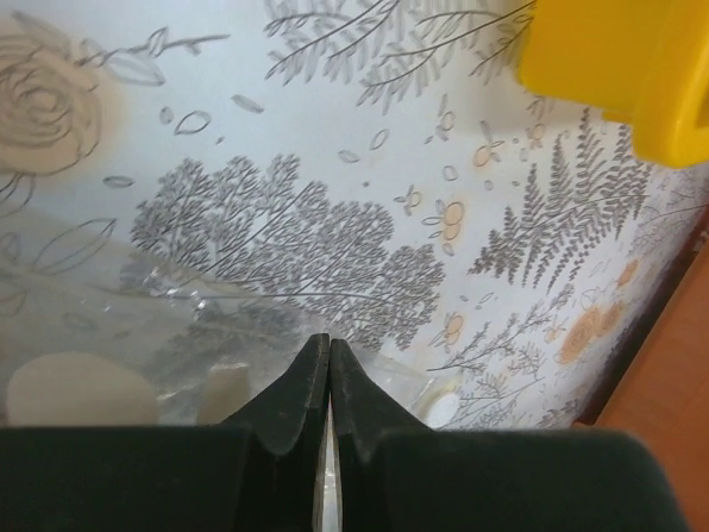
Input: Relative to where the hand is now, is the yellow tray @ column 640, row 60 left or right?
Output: right
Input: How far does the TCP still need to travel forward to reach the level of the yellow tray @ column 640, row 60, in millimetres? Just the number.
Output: 51
